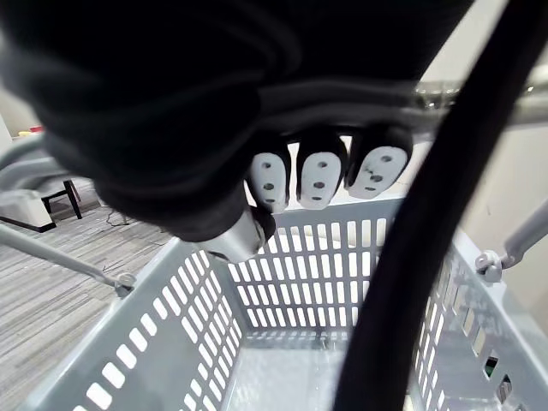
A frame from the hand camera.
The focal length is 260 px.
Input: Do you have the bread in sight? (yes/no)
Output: no
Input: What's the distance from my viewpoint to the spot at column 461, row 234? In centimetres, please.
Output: about 19.5 cm
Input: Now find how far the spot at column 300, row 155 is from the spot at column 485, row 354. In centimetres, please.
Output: about 15.5 cm
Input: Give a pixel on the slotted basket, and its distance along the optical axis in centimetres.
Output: column 317, row 274, 31.9 cm
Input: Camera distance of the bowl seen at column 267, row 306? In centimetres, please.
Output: not found
